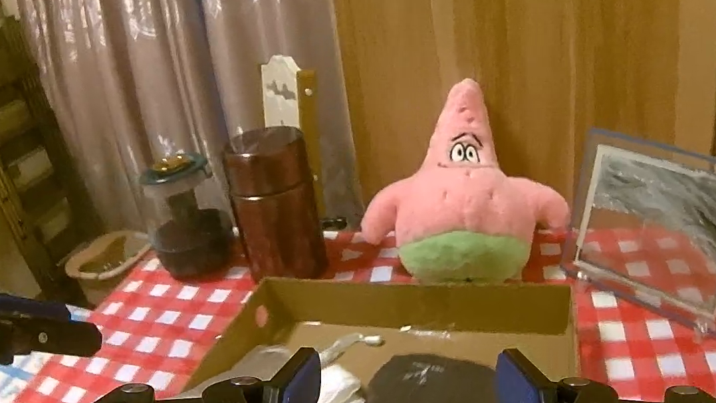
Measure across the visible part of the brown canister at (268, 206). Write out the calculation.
True size ≈ 10.4 cm
Edges: (234, 212), (314, 198)
Size in pixels = √((314 - 234)² + (212 - 198)²) = 81 px
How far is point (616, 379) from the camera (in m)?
0.43
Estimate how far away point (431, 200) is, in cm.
54.5
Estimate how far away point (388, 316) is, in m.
0.53
